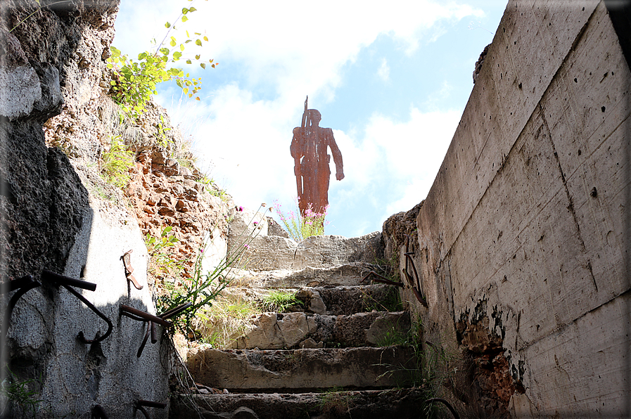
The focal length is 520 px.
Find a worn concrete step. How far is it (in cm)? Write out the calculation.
Position in the image: (301, 369)
Edges: (189, 369), (415, 365)
Apparent size = sqrt((415 - 189)^2 + (369 - 365)^2) = 226 px
Actual size ≈ 112.5 cm
Depth = focal length * actual size / apparent size = 520 * 112.5 / 226 = 258.8 cm
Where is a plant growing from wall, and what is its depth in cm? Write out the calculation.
Position in the image: (204, 282)
Edges: (171, 319), (267, 209)
Apparent size = sqrt((267 - 171)^2 + (319 - 209)^2) = 146 px
Actual size ≈ 70.0 cm
Depth = focal length * actual size / apparent size = 520 * 70.0 / 146 = 249.3 cm
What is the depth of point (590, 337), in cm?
125.0
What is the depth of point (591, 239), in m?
1.244
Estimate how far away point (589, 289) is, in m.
1.253
